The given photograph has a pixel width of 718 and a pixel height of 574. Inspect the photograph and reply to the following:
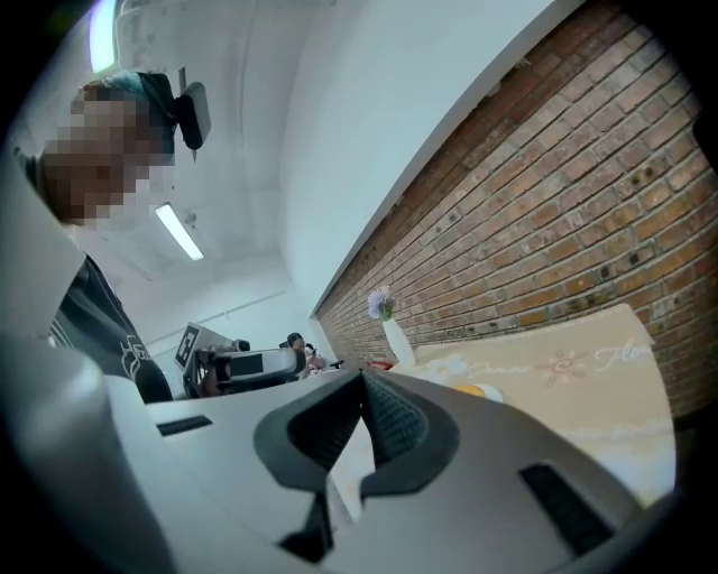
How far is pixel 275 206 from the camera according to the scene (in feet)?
8.414

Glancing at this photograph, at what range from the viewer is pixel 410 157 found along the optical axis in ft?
1.710

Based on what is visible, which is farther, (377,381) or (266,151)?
(266,151)

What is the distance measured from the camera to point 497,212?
0.464 meters

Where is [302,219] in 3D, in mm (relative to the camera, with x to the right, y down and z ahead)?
(-624, -729, 1706)

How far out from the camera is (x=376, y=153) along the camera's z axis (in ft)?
2.077

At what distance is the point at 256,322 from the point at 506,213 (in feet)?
12.699

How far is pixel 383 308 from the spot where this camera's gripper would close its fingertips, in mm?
559

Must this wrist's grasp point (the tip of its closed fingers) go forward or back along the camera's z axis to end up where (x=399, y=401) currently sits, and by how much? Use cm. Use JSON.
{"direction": "back", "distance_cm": 3.6}

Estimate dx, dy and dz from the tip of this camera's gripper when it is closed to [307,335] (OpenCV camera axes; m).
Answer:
(-1.085, 0.976, 3.278)

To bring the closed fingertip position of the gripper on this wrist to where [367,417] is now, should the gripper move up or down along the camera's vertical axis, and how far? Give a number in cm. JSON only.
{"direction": "down", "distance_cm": 3.2}

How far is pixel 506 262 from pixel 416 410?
67.4cm

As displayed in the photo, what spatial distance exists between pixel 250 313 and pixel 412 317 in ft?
11.011

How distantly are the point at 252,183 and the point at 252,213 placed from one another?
2.061ft

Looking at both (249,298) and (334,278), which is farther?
(249,298)

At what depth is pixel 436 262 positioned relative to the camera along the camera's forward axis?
754mm

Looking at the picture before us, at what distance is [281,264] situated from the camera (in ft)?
11.998

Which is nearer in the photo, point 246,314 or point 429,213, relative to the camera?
point 429,213

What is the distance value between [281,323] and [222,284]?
5.138 feet

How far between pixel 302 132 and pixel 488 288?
1741 mm

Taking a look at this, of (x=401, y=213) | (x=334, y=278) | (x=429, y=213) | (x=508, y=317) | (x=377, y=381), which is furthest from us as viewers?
(x=334, y=278)

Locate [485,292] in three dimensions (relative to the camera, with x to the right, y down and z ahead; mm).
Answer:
(504, 22, 594)

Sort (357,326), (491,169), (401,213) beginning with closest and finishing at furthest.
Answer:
(491,169) < (401,213) < (357,326)

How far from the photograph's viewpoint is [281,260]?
3680 mm

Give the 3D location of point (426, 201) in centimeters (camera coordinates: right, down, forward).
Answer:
(29.8, -38.2, 68.2)

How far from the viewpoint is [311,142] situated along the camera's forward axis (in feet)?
3.439

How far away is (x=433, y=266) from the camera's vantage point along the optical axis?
77.5 centimetres
